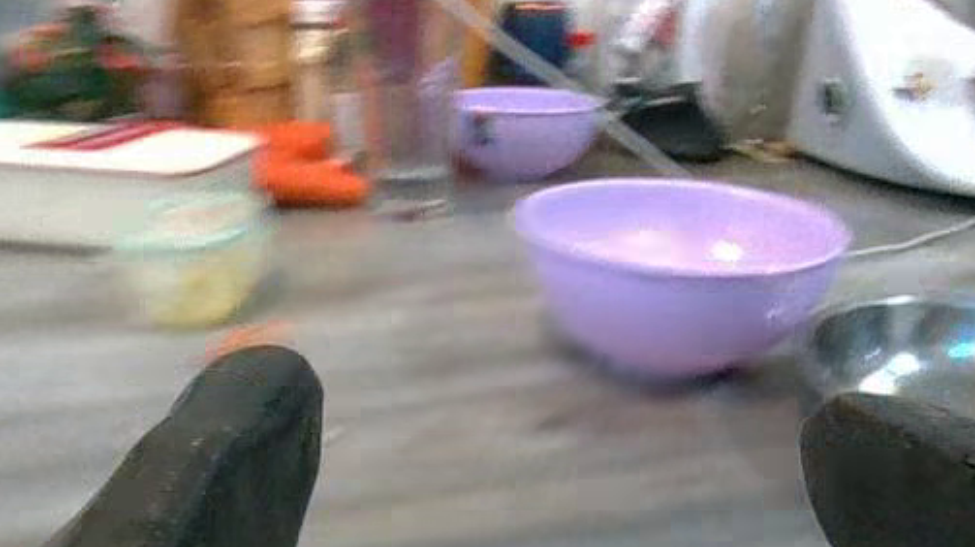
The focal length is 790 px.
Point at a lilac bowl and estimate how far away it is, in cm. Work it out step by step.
Position in the image: (677, 278)
Endpoints: (537, 278), (832, 278)
Size in the image = 832 - 537 = 295 px
True size ≈ 12.1 cm
Depth = focal length × true size / size in the image = 790 × 12.1 / 295 = 32.4 cm
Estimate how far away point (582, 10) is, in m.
0.790
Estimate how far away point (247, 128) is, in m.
0.694
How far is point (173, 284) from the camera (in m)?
0.376
